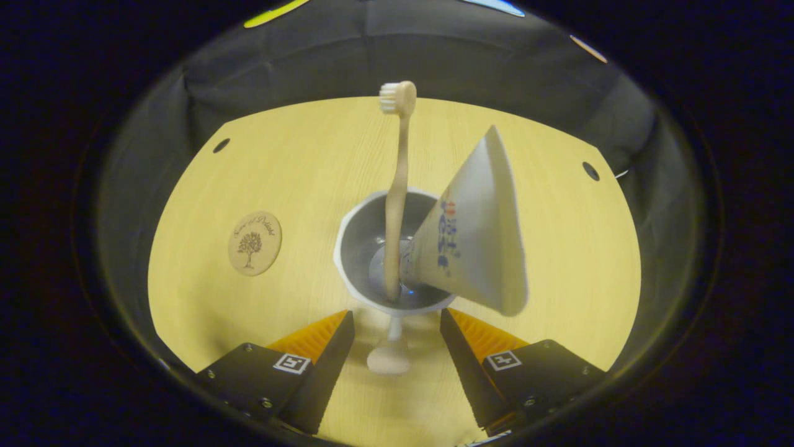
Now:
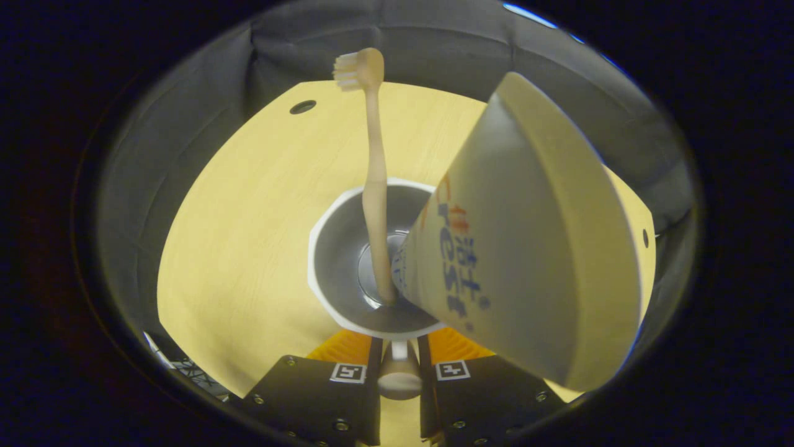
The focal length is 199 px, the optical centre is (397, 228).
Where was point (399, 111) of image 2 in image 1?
[278, 129]
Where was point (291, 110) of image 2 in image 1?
[216, 150]
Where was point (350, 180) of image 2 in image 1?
[239, 187]
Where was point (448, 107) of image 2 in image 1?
[316, 112]
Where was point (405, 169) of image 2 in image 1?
[270, 169]
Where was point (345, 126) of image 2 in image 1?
[242, 152]
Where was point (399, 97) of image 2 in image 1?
[282, 117]
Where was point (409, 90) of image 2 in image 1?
[292, 109]
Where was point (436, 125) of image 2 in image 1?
[300, 130]
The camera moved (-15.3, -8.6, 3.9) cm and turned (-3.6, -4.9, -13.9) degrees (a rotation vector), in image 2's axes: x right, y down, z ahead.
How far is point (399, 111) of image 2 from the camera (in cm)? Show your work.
Same point in image 1: (278, 129)
Lens distortion: too large to triangulate
Depth by eye ≈ 25.9 cm
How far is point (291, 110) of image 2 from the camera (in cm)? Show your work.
Same point in image 1: (216, 150)
Lens distortion: too large to triangulate
Depth by eye ≈ 26.0 cm
